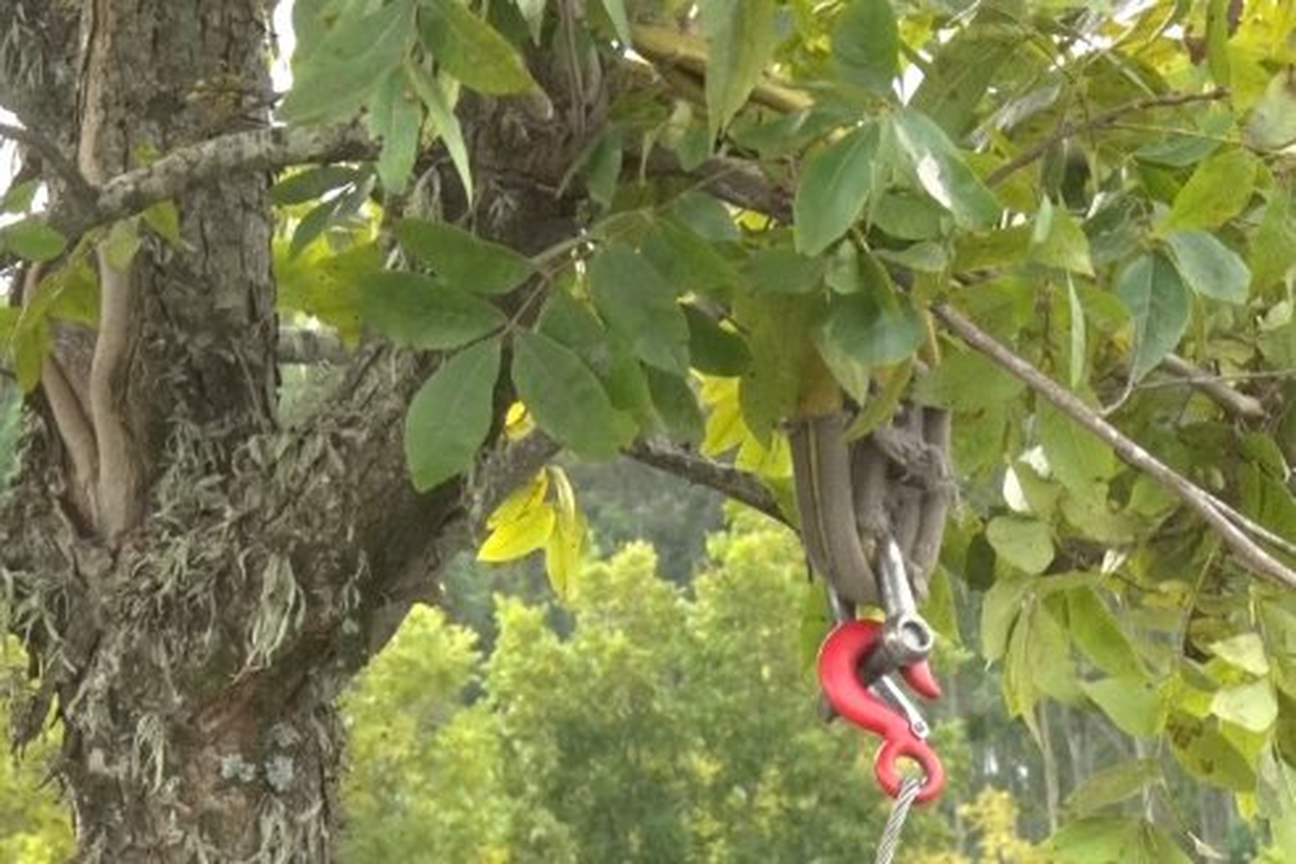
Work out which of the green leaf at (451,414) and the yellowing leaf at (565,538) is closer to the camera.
green leaf
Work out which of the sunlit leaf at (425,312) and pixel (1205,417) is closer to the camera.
sunlit leaf at (425,312)
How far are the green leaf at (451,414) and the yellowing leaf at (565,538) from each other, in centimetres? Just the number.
90.7
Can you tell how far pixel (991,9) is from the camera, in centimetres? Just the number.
190.8
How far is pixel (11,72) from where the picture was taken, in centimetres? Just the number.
242.6
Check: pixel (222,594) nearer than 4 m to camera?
yes
